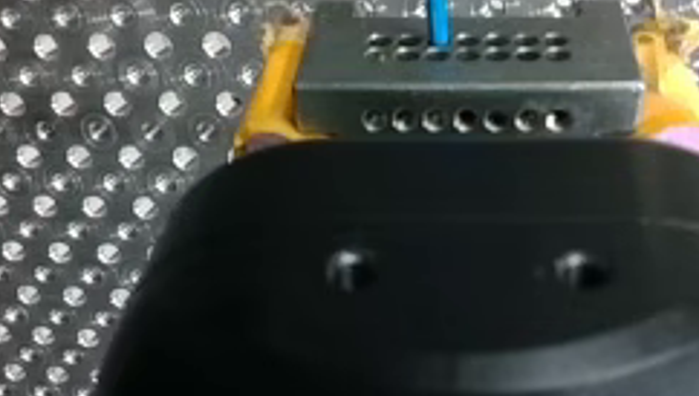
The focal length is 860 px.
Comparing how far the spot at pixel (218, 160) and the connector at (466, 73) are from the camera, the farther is the spot at pixel (218, 160).
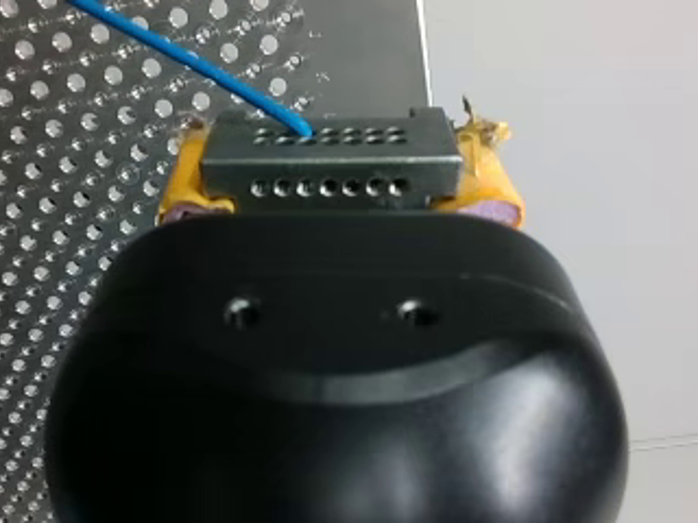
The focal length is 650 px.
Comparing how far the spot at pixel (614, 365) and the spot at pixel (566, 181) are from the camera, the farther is the spot at pixel (614, 365).
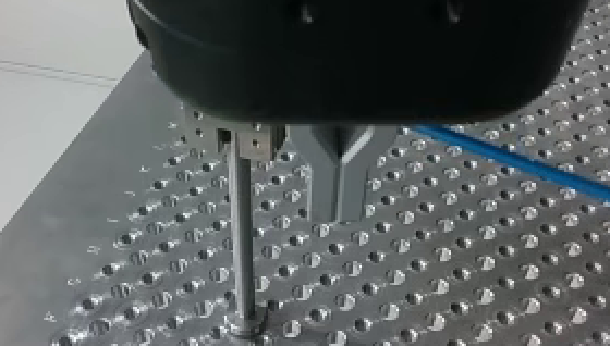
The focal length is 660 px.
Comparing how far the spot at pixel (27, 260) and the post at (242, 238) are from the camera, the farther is the spot at pixel (27, 260).
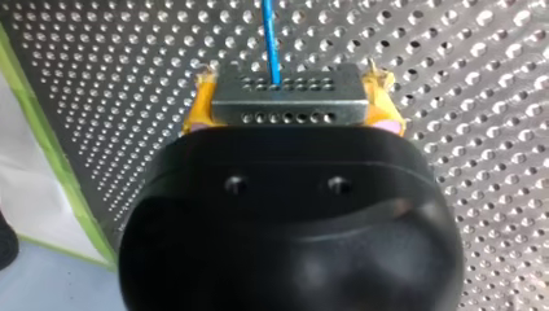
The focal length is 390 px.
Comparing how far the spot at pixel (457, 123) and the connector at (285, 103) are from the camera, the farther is the spot at pixel (457, 123).
